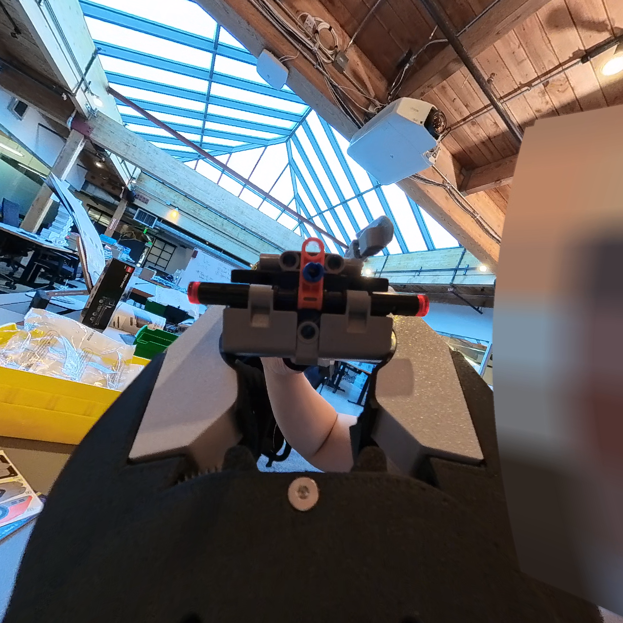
Give the depth of the black box at x=107, y=297 relative to the camera. [meters] Leave out the unit. 0.96
What's the distance from my viewpoint to pixel x=458, y=121, in meters? Leave out the unit. 2.56
Pixel x=55, y=53 vs pixel x=338, y=310: is the first one nearer the camera? Yes or no? No
For pixel x=62, y=76 and pixel x=221, y=412, which is farther from the camera? pixel x=62, y=76
Using depth, how far is pixel x=221, y=412 from the black box at x=107, y=297, in meters? Leave out the unit. 1.15
Along the viewing direction, how far away is pixel x=187, y=459, in meters? Leave out the unit. 0.06
